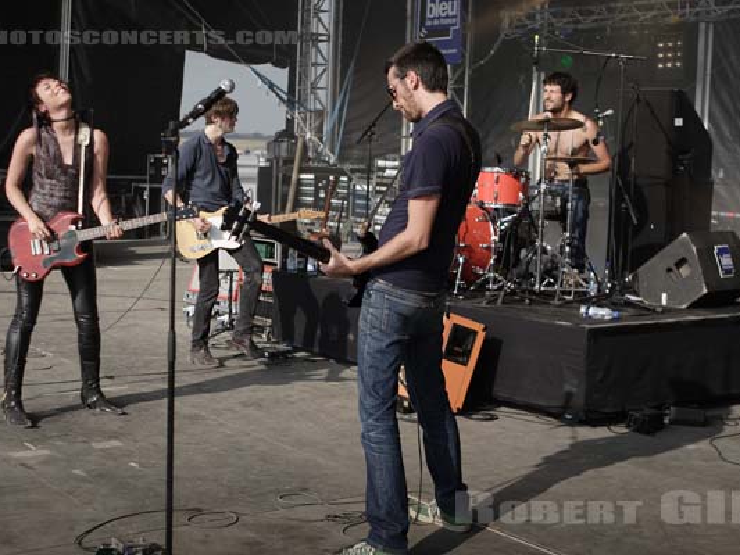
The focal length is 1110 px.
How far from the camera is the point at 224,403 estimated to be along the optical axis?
23.3 feet

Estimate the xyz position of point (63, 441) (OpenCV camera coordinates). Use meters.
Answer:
(-1.66, 0.89, 5.98)

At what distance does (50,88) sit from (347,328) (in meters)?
3.03

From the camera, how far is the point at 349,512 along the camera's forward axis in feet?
16.1

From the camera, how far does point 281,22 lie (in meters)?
17.6

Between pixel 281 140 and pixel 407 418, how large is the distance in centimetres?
1145

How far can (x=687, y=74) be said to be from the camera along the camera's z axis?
47.4ft

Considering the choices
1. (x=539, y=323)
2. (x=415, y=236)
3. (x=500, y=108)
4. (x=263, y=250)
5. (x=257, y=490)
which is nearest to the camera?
(x=415, y=236)

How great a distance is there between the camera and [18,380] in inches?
250

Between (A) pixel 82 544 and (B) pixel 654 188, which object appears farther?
(B) pixel 654 188

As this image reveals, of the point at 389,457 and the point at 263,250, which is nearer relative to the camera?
the point at 389,457

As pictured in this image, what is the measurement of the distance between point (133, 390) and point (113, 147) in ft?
35.2

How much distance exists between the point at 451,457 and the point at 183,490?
1358mm

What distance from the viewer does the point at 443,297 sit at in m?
4.46

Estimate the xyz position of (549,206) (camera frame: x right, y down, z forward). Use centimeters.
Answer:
(150, -60, 927)

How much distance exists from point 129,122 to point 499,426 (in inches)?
479

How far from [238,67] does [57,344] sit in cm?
954

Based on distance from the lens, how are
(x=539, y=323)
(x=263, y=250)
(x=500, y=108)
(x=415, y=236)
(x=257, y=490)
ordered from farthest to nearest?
(x=500, y=108)
(x=263, y=250)
(x=539, y=323)
(x=257, y=490)
(x=415, y=236)

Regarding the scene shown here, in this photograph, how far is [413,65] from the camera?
4.32 meters

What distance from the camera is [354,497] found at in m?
5.16

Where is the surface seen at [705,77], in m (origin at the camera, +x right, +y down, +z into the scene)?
(4.34, -2.59, 14.36)

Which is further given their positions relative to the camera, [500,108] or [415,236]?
[500,108]

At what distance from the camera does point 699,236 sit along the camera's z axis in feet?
26.5
